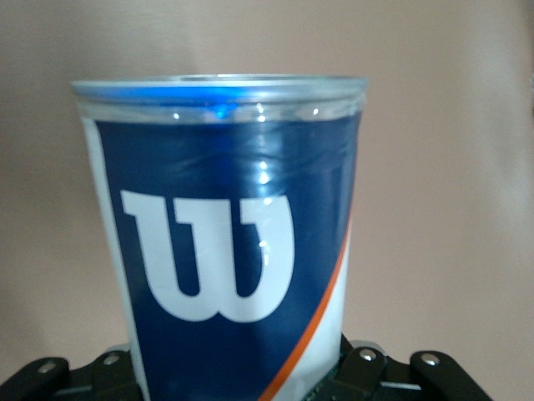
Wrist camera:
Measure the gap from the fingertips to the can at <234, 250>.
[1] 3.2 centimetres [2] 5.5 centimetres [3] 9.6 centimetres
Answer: 3
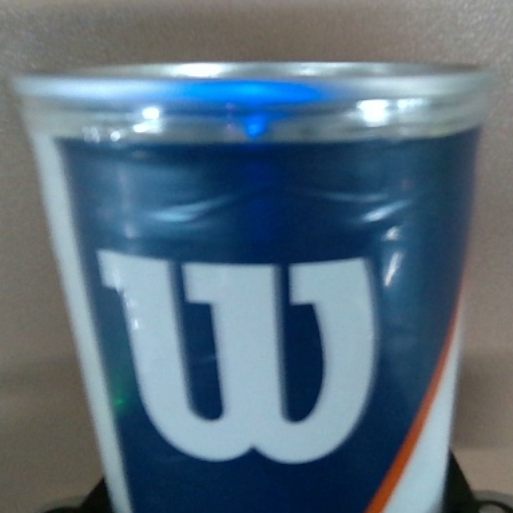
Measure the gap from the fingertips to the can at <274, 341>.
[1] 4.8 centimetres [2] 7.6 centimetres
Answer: 2
